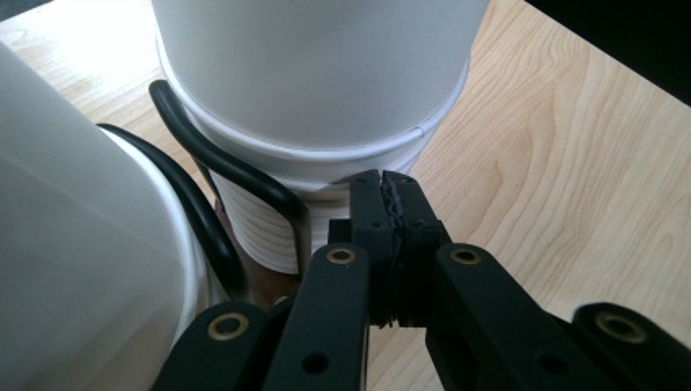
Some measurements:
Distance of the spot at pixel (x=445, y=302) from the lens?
That's 71 mm.
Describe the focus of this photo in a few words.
Slightly soft focus
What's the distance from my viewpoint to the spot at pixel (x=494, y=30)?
Close to 341 mm.
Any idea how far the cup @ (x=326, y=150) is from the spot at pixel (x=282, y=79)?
It comes to 24 mm.
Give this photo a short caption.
Gripper reaching toward stacked cups
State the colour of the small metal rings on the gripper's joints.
The small metal rings are a brassy gold colour.
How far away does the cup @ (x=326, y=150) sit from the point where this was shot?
It's roughly 95 mm from the lens.
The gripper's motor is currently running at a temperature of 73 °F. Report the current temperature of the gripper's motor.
The gripper's motor is at 73 °F.
